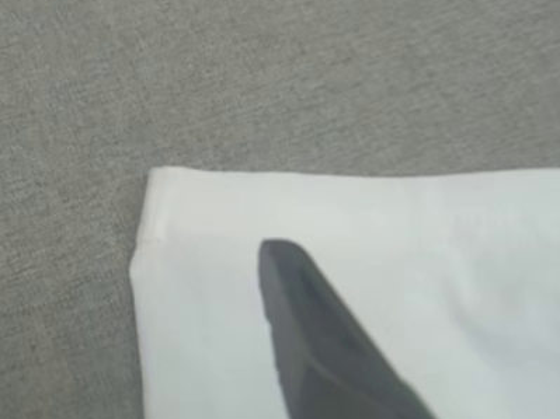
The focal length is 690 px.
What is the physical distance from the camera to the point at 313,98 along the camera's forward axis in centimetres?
18.7

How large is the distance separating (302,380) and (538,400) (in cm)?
10.0

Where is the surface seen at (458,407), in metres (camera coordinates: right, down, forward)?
(0.038, 0.043, 0.166)

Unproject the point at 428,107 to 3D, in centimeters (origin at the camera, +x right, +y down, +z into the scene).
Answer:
(3.8, -2.7, 19.5)

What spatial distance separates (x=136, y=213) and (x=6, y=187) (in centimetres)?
3.2

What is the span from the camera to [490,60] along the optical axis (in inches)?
8.14

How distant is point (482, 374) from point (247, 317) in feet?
0.177

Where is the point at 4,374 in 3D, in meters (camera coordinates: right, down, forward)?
(-0.058, 0.036, 0.141)

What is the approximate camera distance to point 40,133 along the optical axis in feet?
0.533

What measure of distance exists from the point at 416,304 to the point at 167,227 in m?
0.060

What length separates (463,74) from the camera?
20.3cm

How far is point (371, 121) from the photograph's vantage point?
18.9 cm

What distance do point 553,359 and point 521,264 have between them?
22 mm

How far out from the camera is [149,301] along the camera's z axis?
154 mm

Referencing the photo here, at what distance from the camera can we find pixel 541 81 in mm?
209

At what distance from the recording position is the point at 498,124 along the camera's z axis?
0.199 meters

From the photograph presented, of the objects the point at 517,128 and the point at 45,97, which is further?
the point at 517,128

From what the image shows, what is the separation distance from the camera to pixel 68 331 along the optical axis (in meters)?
0.148

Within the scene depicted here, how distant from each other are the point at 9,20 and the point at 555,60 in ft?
0.503
